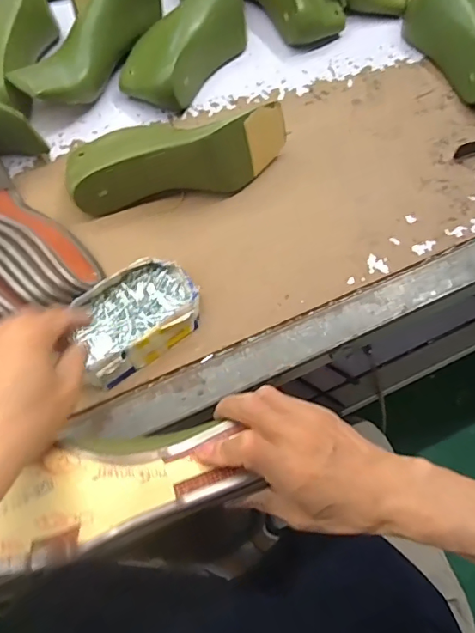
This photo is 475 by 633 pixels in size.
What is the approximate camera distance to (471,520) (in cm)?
31.4

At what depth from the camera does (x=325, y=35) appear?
63.2cm

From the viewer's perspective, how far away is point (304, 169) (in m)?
0.542

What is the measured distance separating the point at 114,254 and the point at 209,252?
9.4cm

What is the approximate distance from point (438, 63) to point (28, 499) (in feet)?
2.093

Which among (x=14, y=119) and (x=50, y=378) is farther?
(x=14, y=119)

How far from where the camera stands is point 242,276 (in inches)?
18.88

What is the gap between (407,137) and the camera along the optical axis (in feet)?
1.834

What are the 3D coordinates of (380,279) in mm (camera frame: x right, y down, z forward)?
(137, -35, 479)

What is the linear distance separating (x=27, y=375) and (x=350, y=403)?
2.031ft

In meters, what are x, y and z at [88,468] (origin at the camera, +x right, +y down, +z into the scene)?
(-0.094, 0.095, 0.313)

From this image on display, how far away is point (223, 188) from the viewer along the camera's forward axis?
0.515 meters

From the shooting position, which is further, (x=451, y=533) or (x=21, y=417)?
(x=451, y=533)

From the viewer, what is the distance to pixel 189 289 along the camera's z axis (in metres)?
0.458

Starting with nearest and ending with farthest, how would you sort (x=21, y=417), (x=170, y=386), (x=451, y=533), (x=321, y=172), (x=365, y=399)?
(x=21, y=417), (x=451, y=533), (x=170, y=386), (x=321, y=172), (x=365, y=399)

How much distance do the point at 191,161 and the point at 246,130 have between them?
0.197ft

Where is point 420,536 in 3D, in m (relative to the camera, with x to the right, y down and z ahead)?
(0.117, 0.141, 0.320)

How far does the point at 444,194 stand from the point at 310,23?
27.7cm

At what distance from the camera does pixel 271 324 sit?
0.458 meters

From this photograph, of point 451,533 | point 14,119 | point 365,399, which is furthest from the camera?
point 365,399

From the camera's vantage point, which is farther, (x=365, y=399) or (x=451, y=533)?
(x=365, y=399)

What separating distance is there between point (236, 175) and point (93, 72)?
206mm

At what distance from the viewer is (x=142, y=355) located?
421 millimetres
